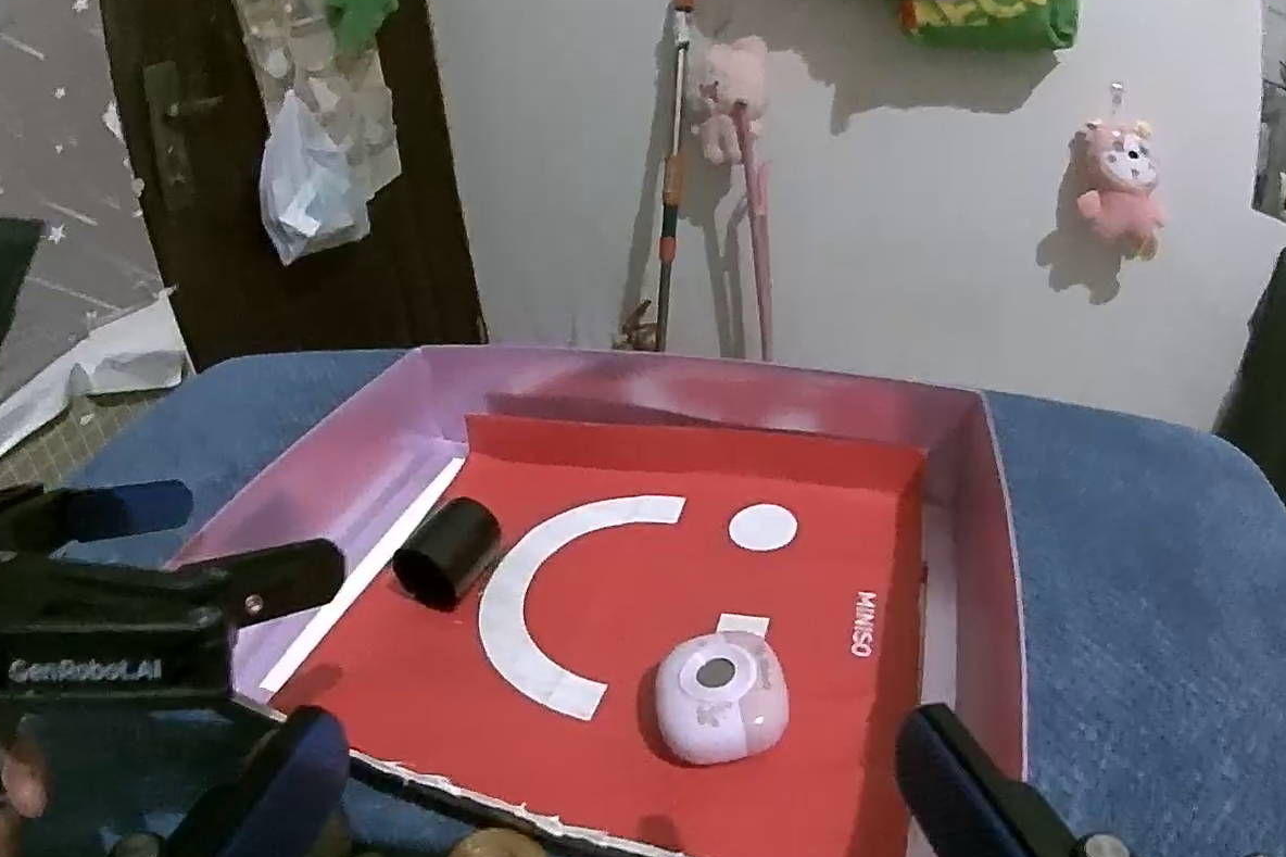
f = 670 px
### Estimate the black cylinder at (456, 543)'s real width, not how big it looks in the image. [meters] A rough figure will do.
I'd estimate 0.04 m.

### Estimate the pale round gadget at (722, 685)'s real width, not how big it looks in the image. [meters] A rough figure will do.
I'd estimate 0.05 m.

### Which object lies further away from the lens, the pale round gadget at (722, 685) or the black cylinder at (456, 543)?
The black cylinder is further.

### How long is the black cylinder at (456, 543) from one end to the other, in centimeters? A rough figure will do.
5 cm, roughly.

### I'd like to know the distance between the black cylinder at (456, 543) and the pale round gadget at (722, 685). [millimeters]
Looks like 135 mm.

